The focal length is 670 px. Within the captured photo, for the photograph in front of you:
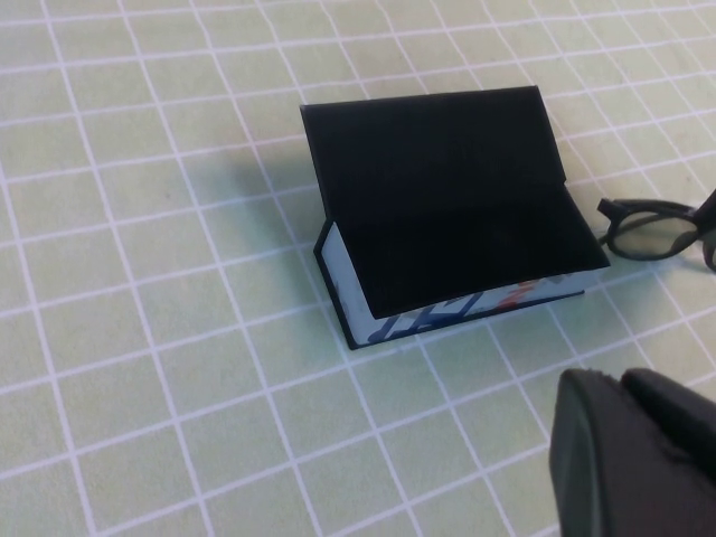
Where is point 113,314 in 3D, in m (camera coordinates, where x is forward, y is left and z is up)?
(0.352, 0.124, -0.019)

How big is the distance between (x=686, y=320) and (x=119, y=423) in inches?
13.76

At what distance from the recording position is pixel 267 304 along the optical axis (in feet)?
1.23

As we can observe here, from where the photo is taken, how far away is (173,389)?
339 mm

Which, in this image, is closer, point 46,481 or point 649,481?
point 649,481

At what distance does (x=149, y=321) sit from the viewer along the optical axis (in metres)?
0.35

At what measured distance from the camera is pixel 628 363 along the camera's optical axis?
413 millimetres

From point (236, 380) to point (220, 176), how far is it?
132 mm

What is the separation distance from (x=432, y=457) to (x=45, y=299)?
0.705 ft

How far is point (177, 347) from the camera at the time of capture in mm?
351

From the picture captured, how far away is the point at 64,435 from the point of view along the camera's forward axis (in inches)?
12.49

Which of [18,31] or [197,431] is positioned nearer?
[197,431]

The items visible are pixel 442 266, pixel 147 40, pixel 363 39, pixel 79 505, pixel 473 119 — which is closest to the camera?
pixel 79 505

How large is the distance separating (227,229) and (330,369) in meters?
0.10

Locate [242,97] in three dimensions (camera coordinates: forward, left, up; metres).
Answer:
(0.445, 0.073, 0.118)

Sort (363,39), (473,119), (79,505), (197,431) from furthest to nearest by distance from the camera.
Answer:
(363,39) → (473,119) → (197,431) → (79,505)

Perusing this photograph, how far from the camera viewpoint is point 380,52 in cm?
49.8

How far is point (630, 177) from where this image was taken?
1.625 feet

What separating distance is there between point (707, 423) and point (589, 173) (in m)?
0.42

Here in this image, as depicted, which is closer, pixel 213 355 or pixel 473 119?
pixel 213 355

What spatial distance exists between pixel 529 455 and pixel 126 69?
338mm

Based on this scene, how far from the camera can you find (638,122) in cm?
52.8

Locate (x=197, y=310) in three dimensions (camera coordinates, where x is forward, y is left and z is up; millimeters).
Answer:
(364, 84, -18)
